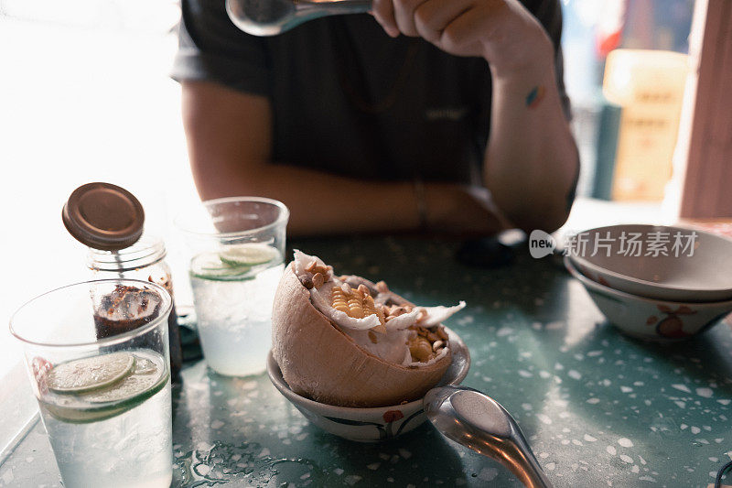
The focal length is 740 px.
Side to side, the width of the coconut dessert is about 11.0cm.
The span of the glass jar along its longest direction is 9.3cm.
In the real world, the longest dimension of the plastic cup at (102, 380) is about 11.4cm.
